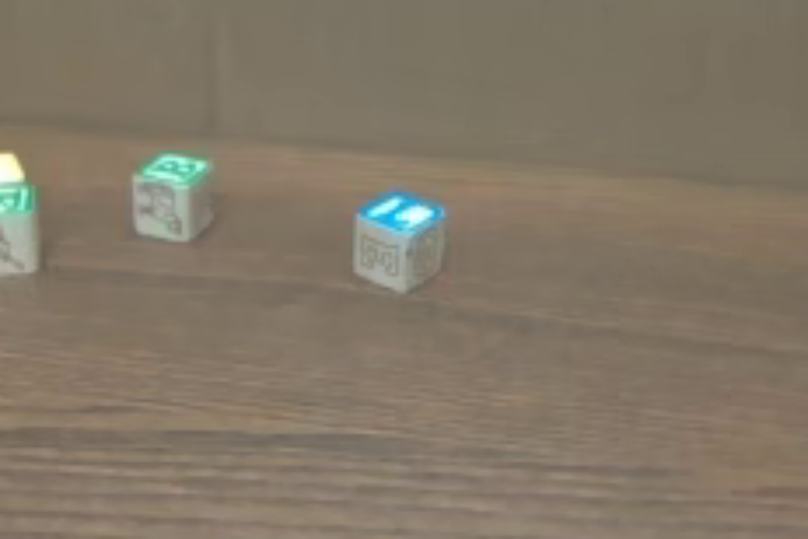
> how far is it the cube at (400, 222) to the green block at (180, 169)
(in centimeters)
11cm.
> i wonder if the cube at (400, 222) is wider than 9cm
No.
